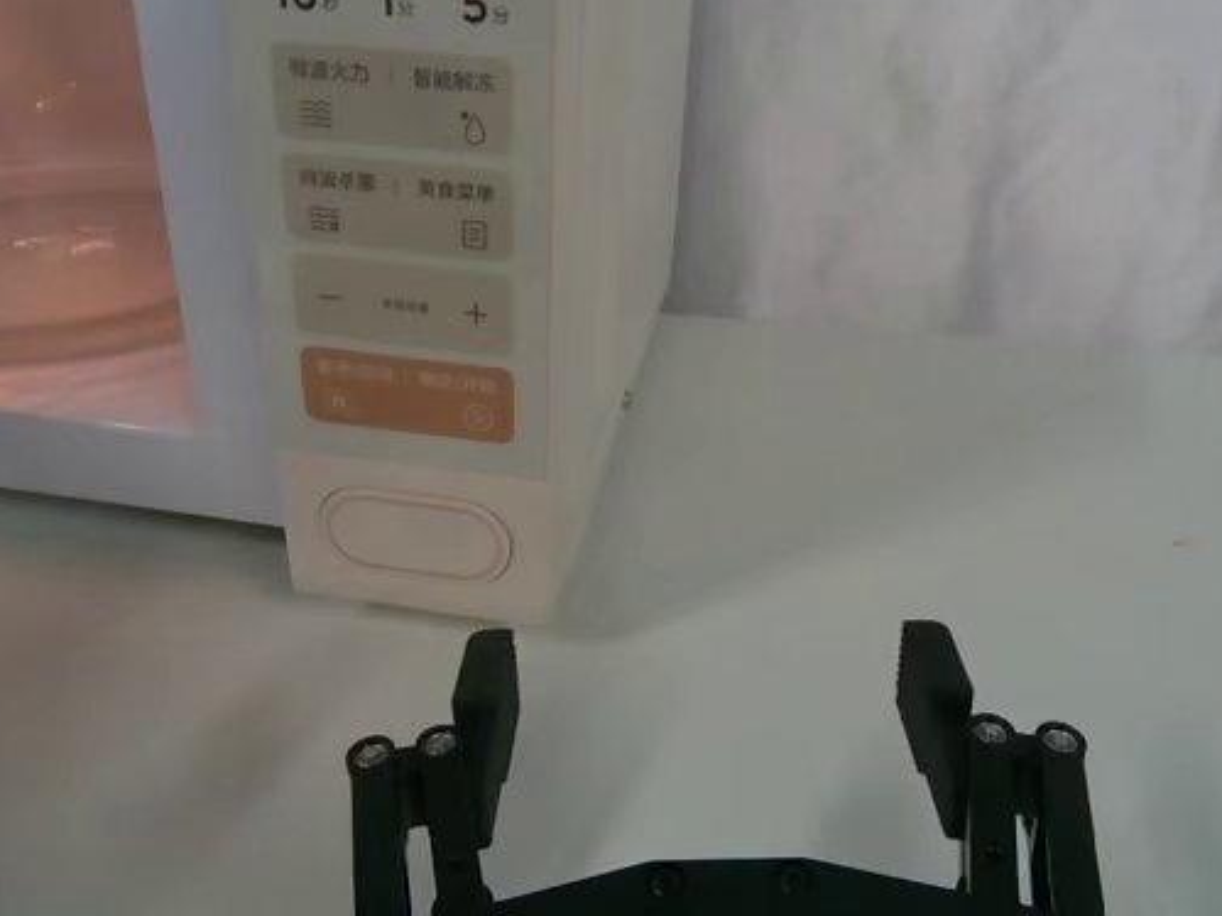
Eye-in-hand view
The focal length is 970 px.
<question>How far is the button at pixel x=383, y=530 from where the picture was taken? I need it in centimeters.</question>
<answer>~27.9 cm</answer>
